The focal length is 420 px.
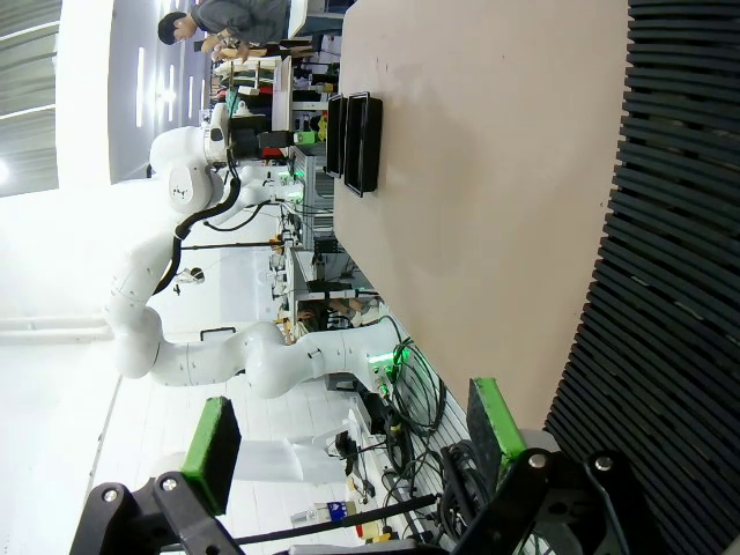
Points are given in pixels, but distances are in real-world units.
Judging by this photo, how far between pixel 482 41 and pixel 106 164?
4.243 m

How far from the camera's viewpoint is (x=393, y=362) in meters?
1.027

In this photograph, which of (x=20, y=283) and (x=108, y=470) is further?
(x=20, y=283)

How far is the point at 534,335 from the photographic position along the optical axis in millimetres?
350

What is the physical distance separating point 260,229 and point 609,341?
301.4 cm

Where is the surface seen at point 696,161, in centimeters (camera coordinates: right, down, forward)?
(17.3, -6.8, 16.8)

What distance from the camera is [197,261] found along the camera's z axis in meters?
2.814

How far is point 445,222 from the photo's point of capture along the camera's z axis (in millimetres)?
500

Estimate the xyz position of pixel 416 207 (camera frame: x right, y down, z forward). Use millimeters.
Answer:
(63, -114, 583)

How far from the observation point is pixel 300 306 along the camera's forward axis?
2.901m

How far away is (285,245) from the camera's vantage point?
2.848m

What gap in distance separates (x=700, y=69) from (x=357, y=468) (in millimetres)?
1341

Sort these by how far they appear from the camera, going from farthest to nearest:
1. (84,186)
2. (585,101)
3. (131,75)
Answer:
1. (131,75)
2. (84,186)
3. (585,101)

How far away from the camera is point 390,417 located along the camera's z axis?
3.441ft

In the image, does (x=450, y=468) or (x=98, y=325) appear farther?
(x=98, y=325)

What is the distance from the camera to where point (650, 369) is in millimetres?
208

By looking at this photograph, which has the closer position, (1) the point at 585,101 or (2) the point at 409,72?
(1) the point at 585,101

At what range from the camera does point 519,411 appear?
0.373 meters

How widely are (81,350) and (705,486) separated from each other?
4.969m

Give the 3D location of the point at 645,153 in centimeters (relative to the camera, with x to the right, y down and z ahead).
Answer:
(16.1, -7.9, 20.0)

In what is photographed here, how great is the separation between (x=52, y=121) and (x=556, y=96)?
15.170ft

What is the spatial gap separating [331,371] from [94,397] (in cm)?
337.2

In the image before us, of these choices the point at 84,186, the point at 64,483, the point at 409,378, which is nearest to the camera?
the point at 409,378
